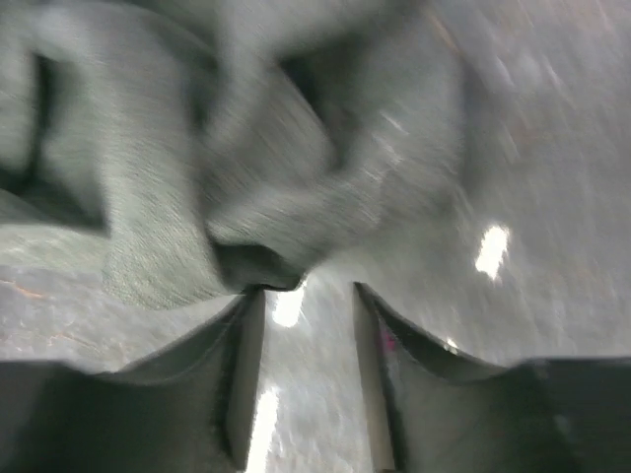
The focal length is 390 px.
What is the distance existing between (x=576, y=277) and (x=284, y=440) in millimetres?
195

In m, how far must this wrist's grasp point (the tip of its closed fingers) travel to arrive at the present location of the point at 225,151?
0.068

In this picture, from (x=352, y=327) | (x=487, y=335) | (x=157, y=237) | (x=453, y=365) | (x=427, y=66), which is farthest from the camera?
(x=352, y=327)

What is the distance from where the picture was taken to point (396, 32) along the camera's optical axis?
176mm

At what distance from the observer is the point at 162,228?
148mm

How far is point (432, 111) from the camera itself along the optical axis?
0.165m

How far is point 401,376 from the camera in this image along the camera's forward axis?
6.7 cm

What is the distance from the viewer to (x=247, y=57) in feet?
0.569

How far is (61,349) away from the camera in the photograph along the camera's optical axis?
304 millimetres

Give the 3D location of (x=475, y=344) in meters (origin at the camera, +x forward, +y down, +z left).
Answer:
(0.197, 0.055, -0.083)

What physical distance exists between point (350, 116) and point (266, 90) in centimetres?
4.2

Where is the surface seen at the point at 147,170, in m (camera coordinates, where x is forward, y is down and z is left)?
(0.152, -0.026, 0.066)

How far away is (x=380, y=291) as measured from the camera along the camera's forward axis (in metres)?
0.208

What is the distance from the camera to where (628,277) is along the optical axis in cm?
16.9

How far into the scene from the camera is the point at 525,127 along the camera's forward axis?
17.1 centimetres

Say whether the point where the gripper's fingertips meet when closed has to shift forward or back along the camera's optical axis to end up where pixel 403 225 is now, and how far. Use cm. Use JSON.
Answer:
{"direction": "forward", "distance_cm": 4.8}

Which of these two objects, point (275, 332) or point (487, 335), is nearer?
point (487, 335)

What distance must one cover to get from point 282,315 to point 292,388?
0.158 feet

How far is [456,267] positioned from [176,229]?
133 mm

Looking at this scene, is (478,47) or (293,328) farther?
(293,328)

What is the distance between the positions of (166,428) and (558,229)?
0.182m

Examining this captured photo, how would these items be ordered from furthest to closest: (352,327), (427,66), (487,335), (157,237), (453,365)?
(352,327) > (487,335) > (427,66) > (157,237) > (453,365)

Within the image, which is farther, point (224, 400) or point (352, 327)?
point (352, 327)

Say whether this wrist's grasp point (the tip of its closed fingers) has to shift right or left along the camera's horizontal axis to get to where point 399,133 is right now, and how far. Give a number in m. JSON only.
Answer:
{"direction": "right", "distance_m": 0.039}

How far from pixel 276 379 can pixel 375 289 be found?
0.295 feet

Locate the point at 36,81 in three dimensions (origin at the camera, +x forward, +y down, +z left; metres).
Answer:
(0.245, -0.100, 0.178)

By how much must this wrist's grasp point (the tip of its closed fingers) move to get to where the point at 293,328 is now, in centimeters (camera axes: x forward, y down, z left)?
(8.1, 3.4, 1.0)
